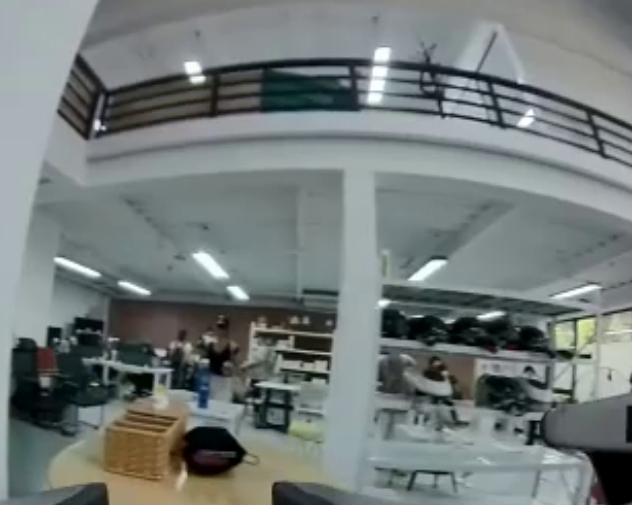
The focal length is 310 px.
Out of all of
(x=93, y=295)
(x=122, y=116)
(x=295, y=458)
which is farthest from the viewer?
(x=93, y=295)

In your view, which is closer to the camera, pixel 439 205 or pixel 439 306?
pixel 439 306

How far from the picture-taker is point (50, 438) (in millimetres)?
1761

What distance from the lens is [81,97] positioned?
7.865 ft

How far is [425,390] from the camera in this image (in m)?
2.15

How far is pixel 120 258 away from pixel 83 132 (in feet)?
6.97

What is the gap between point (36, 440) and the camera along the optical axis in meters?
1.61

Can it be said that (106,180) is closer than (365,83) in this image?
Yes

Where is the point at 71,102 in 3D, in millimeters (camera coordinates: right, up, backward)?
(-2060, 1562, -2242)

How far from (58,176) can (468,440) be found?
440.5 centimetres

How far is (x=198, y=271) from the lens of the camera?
470.8 cm

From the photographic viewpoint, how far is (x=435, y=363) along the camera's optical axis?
231.8 cm

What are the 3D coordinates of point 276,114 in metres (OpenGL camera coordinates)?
(-0.256, 1.102, -2.511)

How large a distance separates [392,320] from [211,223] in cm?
244.4

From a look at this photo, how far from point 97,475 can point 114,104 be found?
361.1cm

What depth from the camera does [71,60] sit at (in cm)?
53.9

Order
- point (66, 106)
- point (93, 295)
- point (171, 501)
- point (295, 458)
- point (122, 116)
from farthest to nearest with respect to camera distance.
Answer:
point (93, 295), point (122, 116), point (66, 106), point (295, 458), point (171, 501)

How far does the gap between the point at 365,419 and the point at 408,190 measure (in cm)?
173.8

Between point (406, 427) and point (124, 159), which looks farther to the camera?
point (406, 427)

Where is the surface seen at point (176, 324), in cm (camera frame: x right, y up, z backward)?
(-217.9, -110.9, -449.6)

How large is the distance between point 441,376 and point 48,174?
355.9 centimetres

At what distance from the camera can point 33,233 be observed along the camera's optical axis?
2768mm

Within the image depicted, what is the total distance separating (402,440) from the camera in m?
2.67
